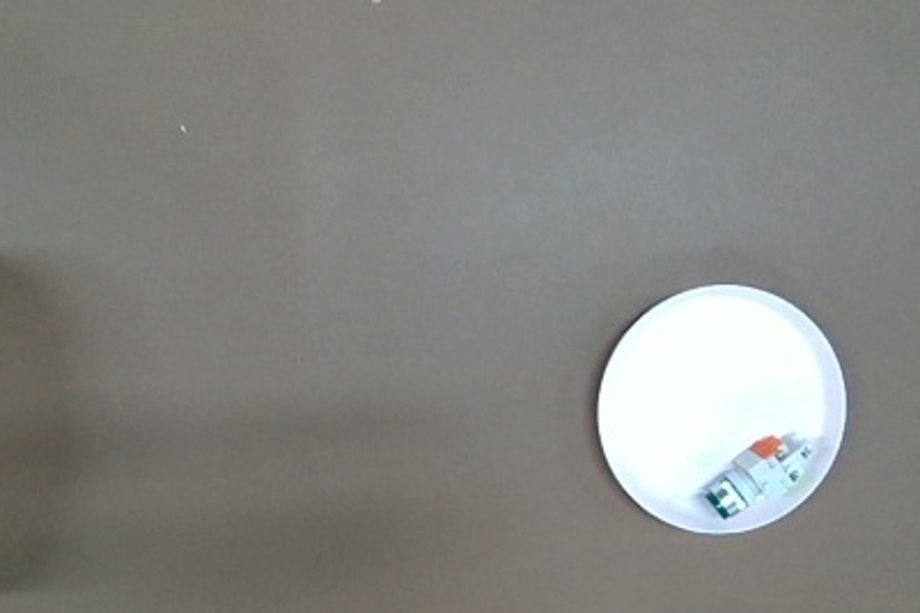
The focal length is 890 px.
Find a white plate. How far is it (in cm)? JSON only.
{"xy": [723, 366], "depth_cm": 66.0}
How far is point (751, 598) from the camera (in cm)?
68.0
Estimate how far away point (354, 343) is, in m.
0.657
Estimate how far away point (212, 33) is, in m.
0.636
